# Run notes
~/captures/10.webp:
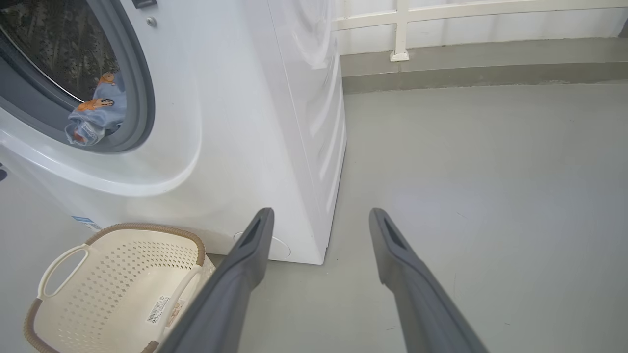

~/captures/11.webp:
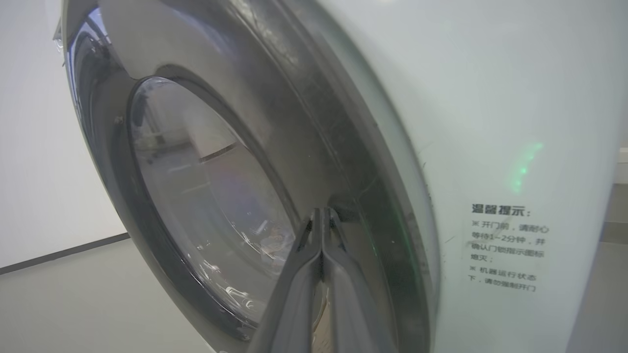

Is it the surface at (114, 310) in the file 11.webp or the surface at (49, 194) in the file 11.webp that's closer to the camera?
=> the surface at (114, 310) in the file 11.webp
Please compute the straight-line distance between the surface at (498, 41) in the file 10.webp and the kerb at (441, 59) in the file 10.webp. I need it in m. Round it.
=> ~0.27 meters
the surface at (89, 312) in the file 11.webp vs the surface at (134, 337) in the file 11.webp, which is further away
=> the surface at (89, 312) in the file 11.webp
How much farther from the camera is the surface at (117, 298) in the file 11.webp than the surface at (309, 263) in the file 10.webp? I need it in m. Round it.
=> 0.43 meters
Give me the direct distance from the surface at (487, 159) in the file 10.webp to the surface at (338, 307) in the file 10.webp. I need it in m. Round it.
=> ~0.50 meters
